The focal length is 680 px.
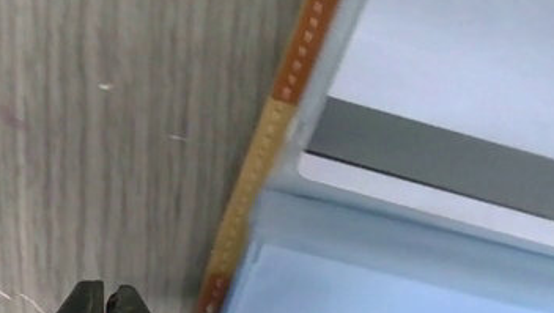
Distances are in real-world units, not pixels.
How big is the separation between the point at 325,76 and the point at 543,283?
0.07 metres

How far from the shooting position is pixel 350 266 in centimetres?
15.7

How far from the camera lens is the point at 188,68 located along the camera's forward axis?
5.73 inches

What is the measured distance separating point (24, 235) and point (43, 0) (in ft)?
0.18

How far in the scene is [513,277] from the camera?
0.539 feet

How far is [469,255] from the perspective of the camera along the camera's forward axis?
16.1 cm

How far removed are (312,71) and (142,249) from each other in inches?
2.28

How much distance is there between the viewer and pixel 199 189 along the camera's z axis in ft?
0.52

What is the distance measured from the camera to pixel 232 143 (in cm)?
15.4

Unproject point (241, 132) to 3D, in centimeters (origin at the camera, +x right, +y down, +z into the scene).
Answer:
(-0.8, -0.5, 15.3)

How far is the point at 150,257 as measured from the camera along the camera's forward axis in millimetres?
162

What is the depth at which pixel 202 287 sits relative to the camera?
0.17 m

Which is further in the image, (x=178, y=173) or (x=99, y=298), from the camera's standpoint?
(x=178, y=173)

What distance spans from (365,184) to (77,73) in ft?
0.21

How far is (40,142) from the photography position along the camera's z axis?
14.6 cm

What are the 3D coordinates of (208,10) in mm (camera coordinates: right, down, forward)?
(-14, -30, 142)

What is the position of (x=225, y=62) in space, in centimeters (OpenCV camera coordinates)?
(-1.1, -2.0, 14.7)

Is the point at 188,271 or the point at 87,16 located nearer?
the point at 87,16

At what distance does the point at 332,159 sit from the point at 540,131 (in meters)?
0.04

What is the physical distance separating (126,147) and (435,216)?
6.8 cm

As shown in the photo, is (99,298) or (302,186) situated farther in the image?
(302,186)
